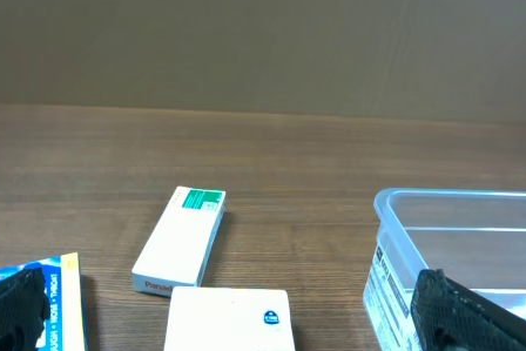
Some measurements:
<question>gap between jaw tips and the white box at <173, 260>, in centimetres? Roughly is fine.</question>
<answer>~22 cm</answer>
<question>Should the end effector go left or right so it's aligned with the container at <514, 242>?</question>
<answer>right</answer>
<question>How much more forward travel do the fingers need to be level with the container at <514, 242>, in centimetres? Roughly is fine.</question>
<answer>~17 cm</answer>
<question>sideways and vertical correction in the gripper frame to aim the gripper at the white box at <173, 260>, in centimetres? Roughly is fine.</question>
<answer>5 cm left; 14 cm down</answer>
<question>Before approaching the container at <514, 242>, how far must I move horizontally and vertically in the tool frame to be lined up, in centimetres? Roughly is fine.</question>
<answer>22 cm right; 12 cm down</answer>
